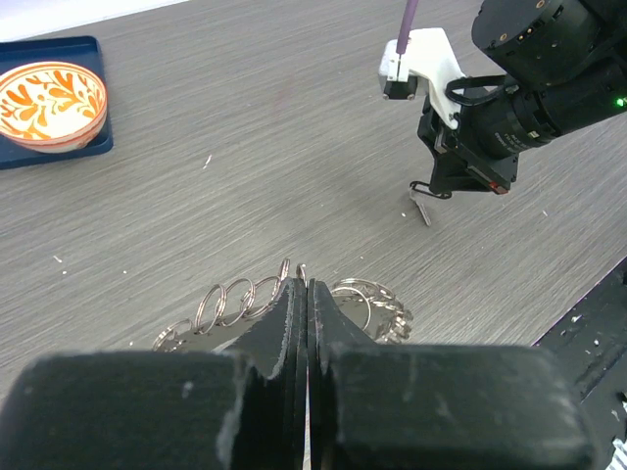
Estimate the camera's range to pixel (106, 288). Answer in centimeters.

Approx. 36.2 cm.

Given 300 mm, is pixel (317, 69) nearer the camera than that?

No.

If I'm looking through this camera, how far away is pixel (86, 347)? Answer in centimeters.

Approx. 33.3 cm.

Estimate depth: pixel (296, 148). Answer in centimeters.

Approx. 48.2 cm.

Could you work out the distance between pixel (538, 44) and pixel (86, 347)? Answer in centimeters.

Approx. 40.5 cm.

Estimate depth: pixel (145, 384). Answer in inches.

Approx. 1.3 in.

